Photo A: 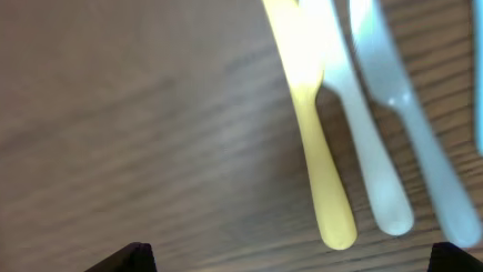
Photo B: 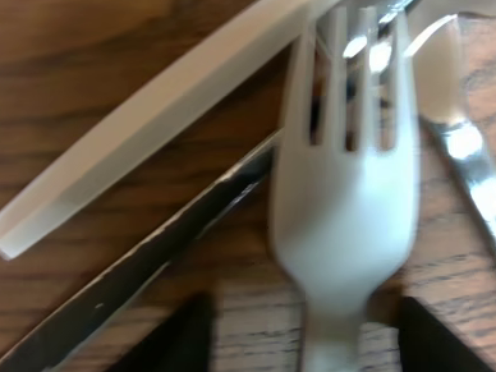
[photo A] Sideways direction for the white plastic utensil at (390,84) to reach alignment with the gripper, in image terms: left.
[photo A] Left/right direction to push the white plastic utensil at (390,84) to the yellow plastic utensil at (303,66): left.
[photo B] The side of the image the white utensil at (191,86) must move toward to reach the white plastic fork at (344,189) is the right.
